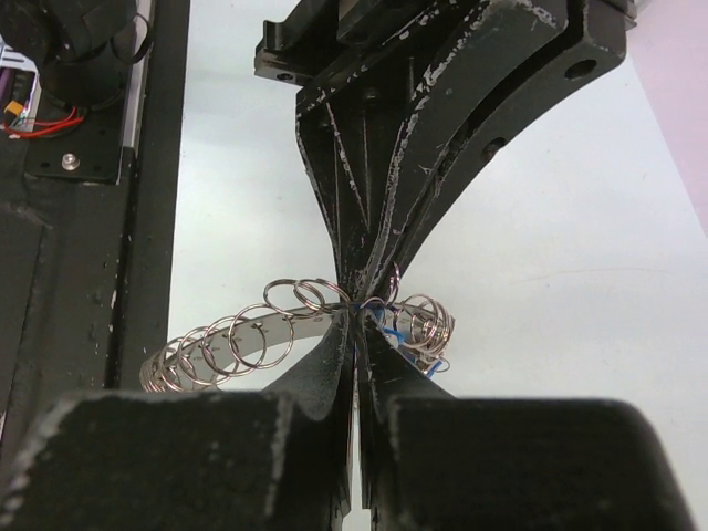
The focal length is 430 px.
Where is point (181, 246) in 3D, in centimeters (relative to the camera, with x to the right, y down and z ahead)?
(-16.1, -2.0, 39.2)

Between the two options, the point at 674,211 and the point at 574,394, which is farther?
the point at 674,211

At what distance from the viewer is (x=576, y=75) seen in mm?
121

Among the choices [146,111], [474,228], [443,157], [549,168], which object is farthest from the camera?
[549,168]

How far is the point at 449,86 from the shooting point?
11.8 centimetres

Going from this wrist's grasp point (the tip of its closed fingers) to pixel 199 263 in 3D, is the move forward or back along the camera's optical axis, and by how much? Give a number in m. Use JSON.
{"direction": "forward", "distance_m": 0.241}

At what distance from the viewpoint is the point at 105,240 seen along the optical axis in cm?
36.8

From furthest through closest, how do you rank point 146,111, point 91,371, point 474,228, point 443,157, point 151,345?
point 474,228 > point 146,111 > point 151,345 > point 91,371 > point 443,157

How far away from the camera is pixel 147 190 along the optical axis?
0.404 meters

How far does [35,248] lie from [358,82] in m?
0.335

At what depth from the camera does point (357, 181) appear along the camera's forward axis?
6.44 inches

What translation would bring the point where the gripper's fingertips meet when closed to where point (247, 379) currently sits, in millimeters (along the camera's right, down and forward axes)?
(-93, 77, 215)

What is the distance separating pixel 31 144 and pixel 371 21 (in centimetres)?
38.7

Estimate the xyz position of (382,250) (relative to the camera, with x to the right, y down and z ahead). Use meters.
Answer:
(0.008, -0.006, 0.159)

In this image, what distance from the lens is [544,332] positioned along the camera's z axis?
47.4 cm

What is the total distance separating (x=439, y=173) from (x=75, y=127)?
0.388 metres

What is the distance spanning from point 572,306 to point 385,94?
437 mm

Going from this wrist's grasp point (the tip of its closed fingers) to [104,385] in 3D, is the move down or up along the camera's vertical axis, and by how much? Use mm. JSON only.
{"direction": "down", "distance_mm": 73}

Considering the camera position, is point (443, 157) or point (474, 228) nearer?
point (443, 157)

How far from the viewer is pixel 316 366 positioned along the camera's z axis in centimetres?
9.4

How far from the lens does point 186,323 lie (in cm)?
36.8

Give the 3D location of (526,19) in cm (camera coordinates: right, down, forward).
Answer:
(4.0, -5.9, 10.2)

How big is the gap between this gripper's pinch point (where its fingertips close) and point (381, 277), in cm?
2.4

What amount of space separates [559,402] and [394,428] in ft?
0.046

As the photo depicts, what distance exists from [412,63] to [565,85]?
45 mm

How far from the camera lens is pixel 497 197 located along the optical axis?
0.528m

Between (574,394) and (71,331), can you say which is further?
(574,394)
